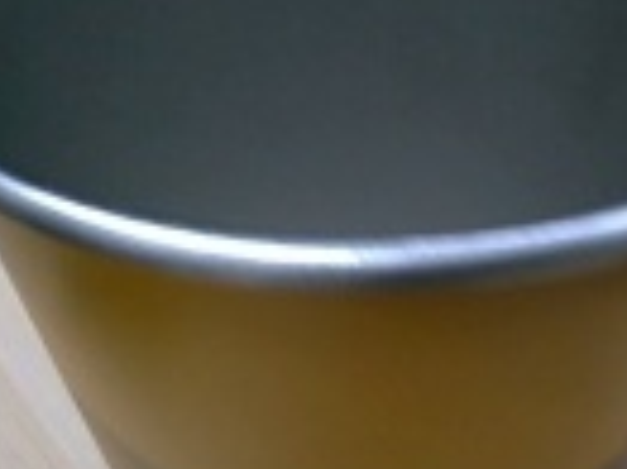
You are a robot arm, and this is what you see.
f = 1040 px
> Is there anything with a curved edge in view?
Yes, there is.
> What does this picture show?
A blurry close-up of a round container with a shiny silver rim, a yellowish-brown outside and a dark grey inside, with a pale surface at the lower left.
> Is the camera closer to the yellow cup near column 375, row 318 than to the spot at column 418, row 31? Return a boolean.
true
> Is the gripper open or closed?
Can't tell; no gripper is visible.
